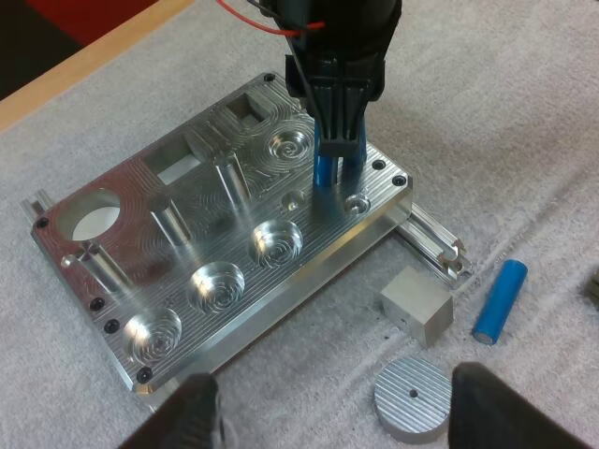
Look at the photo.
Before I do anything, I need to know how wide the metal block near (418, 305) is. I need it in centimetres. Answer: About 3.4 centimetres.
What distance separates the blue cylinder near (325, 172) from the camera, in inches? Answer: It's 16.4 inches away.
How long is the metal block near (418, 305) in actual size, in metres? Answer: 0.053 metres.
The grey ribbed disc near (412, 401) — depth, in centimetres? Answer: 36.3 centimetres or so.
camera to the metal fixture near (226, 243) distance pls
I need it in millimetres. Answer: The depth is 413 millimetres.
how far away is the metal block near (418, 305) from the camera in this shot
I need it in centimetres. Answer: Its depth is about 38.6 centimetres.
